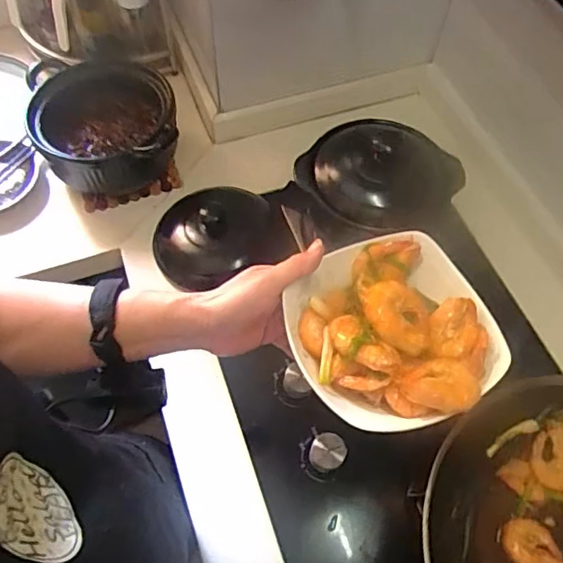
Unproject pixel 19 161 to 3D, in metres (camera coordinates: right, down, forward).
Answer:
(-0.409, -0.186, 0.840)

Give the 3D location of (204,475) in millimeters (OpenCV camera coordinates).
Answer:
(-88, 223, 619)

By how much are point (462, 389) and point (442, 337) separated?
51 mm

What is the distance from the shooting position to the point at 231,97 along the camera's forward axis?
2.766 ft

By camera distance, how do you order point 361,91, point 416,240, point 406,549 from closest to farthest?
point 416,240 → point 406,549 → point 361,91

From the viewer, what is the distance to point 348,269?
1.618ft

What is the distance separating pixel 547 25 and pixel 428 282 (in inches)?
15.26

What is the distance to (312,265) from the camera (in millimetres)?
457

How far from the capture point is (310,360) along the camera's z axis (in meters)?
0.446

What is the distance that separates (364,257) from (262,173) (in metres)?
0.377

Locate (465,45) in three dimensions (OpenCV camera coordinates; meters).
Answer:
(0.286, -0.367, 0.838)

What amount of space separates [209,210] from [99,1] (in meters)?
0.439

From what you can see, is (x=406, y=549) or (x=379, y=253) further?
(x=406, y=549)

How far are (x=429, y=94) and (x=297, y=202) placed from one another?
33.6 centimetres

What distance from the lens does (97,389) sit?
1.554 feet

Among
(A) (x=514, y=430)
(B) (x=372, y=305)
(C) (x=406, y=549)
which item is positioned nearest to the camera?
(B) (x=372, y=305)

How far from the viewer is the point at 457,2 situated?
807mm

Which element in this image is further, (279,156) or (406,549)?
(279,156)

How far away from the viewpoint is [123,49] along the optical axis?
945mm

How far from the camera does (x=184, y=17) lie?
0.910 meters

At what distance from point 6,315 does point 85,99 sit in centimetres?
50.3

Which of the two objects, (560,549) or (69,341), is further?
(560,549)

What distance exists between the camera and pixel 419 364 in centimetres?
42.7
